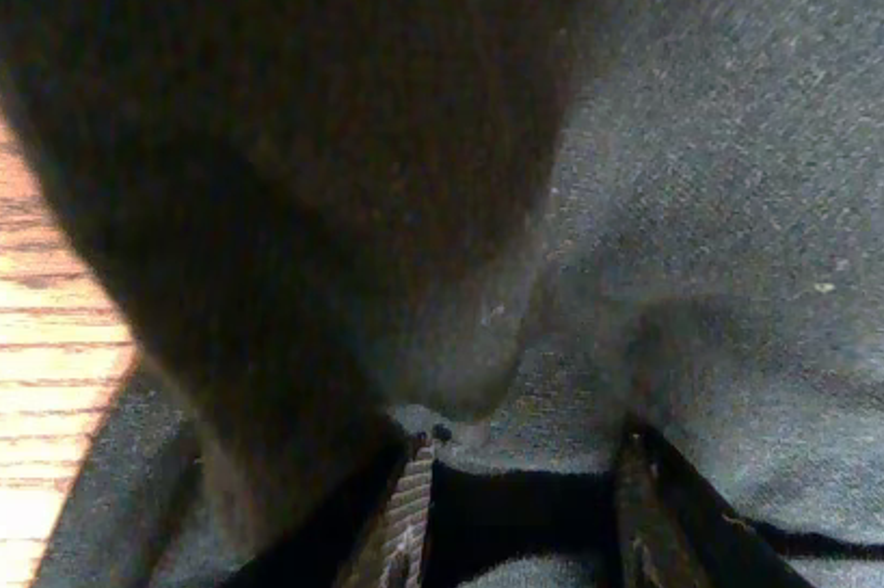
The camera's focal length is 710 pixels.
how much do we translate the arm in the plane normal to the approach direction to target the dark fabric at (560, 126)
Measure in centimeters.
Right by 0.4 cm, then up by 4.8 cm
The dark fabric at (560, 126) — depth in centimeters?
7.2 cm
